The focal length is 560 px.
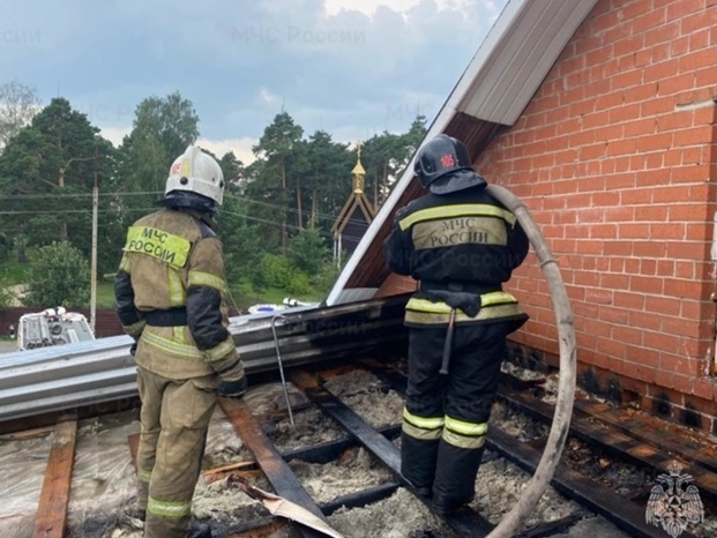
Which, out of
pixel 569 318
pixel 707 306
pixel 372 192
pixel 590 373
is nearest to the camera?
pixel 569 318

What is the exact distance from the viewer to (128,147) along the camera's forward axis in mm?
38152

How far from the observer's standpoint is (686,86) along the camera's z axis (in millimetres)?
3227

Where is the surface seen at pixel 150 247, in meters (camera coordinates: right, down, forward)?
(-1.03, -0.11, 2.72)

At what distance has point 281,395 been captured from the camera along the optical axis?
4735 mm

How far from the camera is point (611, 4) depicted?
366 cm

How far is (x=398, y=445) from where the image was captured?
11.7 ft

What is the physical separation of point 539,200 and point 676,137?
3.70 ft

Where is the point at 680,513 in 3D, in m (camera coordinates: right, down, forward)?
(1.39, 1.05, 2.52)

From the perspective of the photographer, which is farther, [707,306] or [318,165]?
[318,165]

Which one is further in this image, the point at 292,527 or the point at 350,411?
the point at 350,411

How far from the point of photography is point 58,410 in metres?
4.26

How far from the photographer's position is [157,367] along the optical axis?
2723 mm

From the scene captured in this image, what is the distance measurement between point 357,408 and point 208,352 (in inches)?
78.2

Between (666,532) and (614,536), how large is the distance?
20 cm

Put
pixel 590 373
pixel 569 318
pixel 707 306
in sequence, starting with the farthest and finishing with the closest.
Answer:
pixel 590 373 > pixel 707 306 > pixel 569 318

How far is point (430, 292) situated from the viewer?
9.49 feet

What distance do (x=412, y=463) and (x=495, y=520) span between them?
462mm

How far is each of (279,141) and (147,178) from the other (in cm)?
1094

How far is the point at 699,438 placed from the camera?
316 centimetres

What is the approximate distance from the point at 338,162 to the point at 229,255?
12903 mm

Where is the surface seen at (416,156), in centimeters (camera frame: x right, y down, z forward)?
(33, -65, 321)

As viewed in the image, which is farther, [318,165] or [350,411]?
[318,165]
